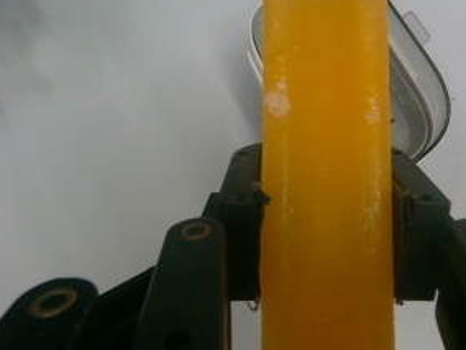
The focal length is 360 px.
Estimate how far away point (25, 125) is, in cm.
23.7
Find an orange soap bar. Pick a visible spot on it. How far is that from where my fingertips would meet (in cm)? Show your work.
Where the fingertips would meet: at (314, 173), depth ≈ 11.2 cm
Orange soap bar: at (327, 235), depth ≈ 8.0 cm
Forward = object depth - fingertip depth = 8.0 - 11.2 = -3.2 cm
Right of the fingertips ≈ 0.0 cm
Down from the fingertips ≈ 1.2 cm
Straight-line distance = sqrt(forward^2 + right^2 + down^2) = sqrt((-3.2)^2 + 0.0^2 + 1.2^2) = 3.4 cm
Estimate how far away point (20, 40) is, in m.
0.253
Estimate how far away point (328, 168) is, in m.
0.082
